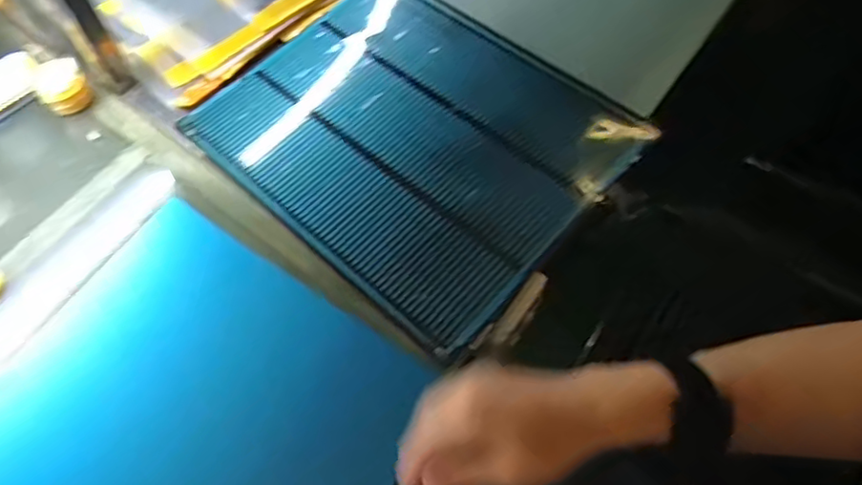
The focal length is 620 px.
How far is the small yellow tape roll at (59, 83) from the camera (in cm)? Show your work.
Endpoints: (49, 60), (76, 114)
True size ≈ 6.9 cm
Apparent size = sqrt((76 - 49)^2 + (114 - 60)^2) = 60 px
Distance from the camera = focal length * true size / apparent size = 620 * 6.9 / 60 = 71.3 cm
